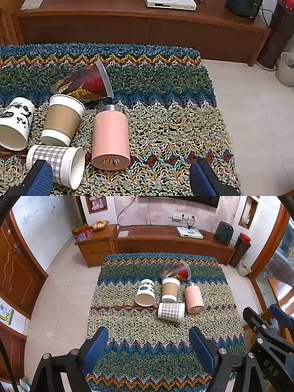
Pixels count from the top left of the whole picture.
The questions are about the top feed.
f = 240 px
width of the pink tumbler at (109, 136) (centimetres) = 6
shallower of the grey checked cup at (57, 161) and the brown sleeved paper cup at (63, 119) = grey checked cup
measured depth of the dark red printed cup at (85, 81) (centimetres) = 45
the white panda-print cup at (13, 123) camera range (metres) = 0.38
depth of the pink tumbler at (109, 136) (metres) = 0.38
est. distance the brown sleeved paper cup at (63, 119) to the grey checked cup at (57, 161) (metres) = 0.08
